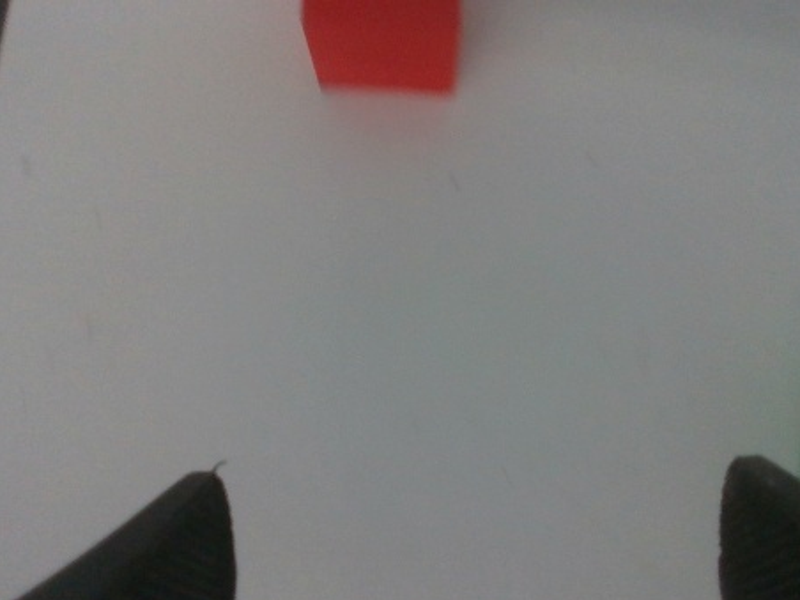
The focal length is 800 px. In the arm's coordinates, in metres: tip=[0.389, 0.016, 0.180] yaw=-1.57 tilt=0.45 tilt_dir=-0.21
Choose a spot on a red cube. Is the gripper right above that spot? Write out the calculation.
Red cube: pixel (381, 41)
Where the gripper would land: (418, 441)
Error right in the picture ≈ -0.011 m
Error up in the picture ≈ 0.137 m
Picture right, in the arm's axes = (cos(yaw), sin(yaw)) = (cos(-1.57), sin(-1.57)) = (0.001, -1.000)
Picture up, in the arm's axes = (-sin(yaw), cos(yaw)) = (1.000, 0.001)
Move = error right × picture right + error up × picture up = -0.011 × (0.001, -1.000) + 0.137 × (1.000, 0.001) = (0.137, 0.011) m
Target = tip + move = (0.389, 0.016) + (0.137, 0.011) = (0.526, 0.027) m
Distance to move = √(0.137² + 0.011²) = 0.137 m
Lined up (within 0.02 m)? 0.137 ≥ 0.02, so no
